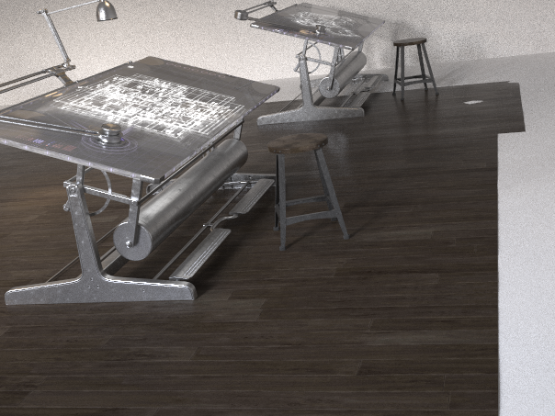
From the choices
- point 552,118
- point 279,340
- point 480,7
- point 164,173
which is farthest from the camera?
point 480,7

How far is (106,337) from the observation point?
11.4 ft

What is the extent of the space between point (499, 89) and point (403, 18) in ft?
7.46

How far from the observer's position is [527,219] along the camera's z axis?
4.11m

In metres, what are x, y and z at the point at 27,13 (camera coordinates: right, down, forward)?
(-3.19, -2.49, 10.45)

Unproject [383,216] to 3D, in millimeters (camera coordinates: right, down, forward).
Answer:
(586, 45, 4470)

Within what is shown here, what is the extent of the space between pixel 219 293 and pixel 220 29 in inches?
261

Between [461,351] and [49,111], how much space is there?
7.49 ft

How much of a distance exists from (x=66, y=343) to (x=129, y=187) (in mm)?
2468

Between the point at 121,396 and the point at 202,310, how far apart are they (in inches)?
27.5

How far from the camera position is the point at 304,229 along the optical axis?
4453mm

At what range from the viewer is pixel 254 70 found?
32.6 ft

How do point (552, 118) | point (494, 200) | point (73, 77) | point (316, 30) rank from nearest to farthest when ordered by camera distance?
point (494, 200), point (552, 118), point (316, 30), point (73, 77)

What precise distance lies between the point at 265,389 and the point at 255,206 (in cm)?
220

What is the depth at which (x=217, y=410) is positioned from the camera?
2.79 meters

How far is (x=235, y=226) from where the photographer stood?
4665 millimetres

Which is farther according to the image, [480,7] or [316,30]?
[480,7]

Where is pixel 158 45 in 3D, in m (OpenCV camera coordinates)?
(-1.48, -2.03, 10.14)

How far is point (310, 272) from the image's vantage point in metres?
3.85

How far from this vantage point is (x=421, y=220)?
4307 millimetres

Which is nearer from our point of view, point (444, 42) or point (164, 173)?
point (164, 173)

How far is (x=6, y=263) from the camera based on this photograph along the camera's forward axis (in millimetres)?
4616

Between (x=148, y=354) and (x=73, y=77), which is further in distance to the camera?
(x=73, y=77)
